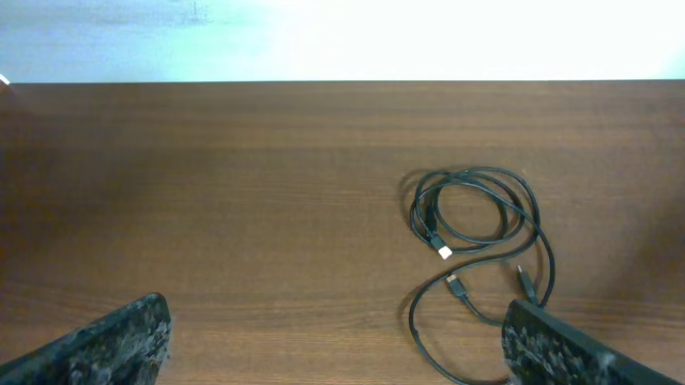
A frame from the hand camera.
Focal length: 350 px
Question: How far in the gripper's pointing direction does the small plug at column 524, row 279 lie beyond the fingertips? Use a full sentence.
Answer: The small plug at column 524, row 279 lies ahead of the gripper tips, along the gripper axis, by 0.279 metres.

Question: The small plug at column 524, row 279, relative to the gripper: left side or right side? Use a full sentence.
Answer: To bring the tool in line with the small plug at column 524, row 279, nudge it right.

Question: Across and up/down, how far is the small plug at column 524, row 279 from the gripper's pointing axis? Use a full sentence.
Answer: The in-plane displacement from the gripper axis to the small plug at column 524, row 279 amounts to 0.233 metres to the right and 0.223 metres down.

